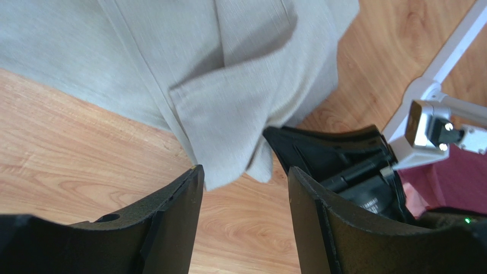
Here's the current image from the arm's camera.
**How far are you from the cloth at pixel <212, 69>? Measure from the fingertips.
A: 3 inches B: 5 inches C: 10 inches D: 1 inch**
B

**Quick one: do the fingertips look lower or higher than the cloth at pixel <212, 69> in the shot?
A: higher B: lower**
B

